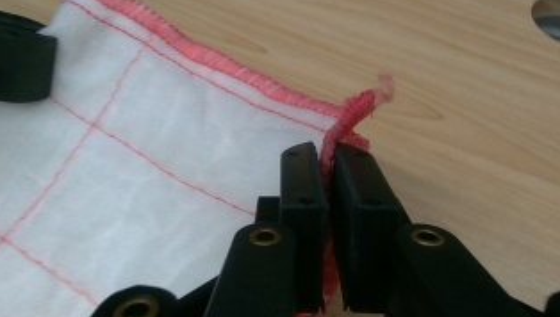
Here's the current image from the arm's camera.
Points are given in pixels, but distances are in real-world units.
Please give distance of the point at x=98, y=152 from the point at x=462, y=209. A rough figure will do. Don't use digits.
One hundred thirty-eight millimetres
Work out which of the point at x=18, y=75 and the point at x=368, y=50 is closer to the camera.
The point at x=18, y=75
Estimate the distance from the camera to the point at x=164, y=250. A rough figure will do. Don't use digits.
One hundred thirteen millimetres
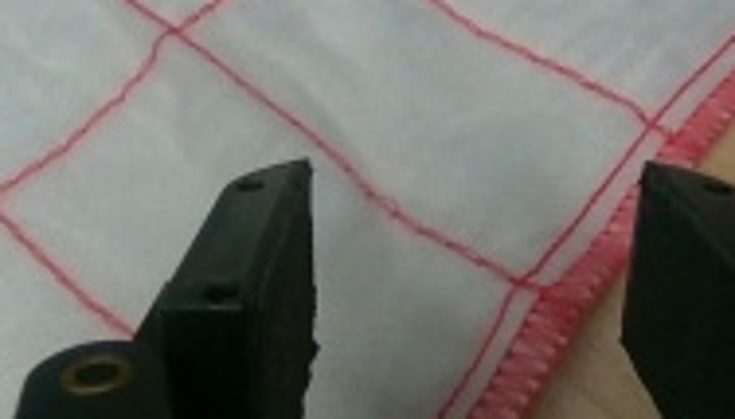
Please give distance of the point at x=412, y=377 from the point at x=173, y=189. A rough figure will do. Don't use digits.
Fifty-five millimetres
Work out which of the point at x=596, y=9 and the point at x=447, y=205 is closer to the camera.
The point at x=447, y=205
Estimate the distance from the camera to the point at x=173, y=189. A rough figure will do. Don't use digits.
One hundred fifty-five millimetres
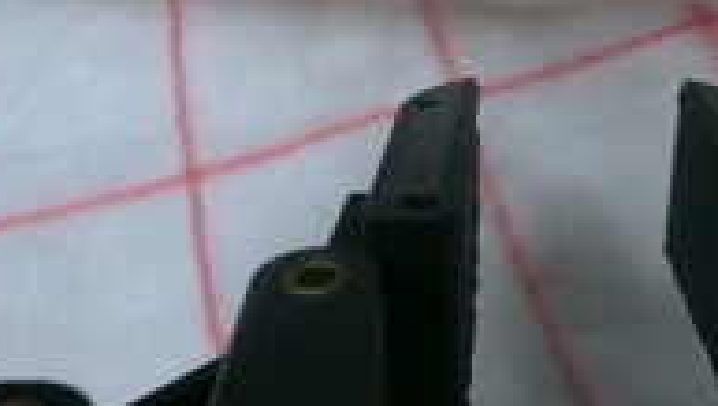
Please give distance of the point at x=210, y=31 from the point at x=94, y=389. A rough figure will do. Don't use digits.
Sixty-six millimetres
Estimate the distance from the camera to the point at x=210, y=31. A rough figure will do. Don't use digits.
One hundred fifty-six millimetres
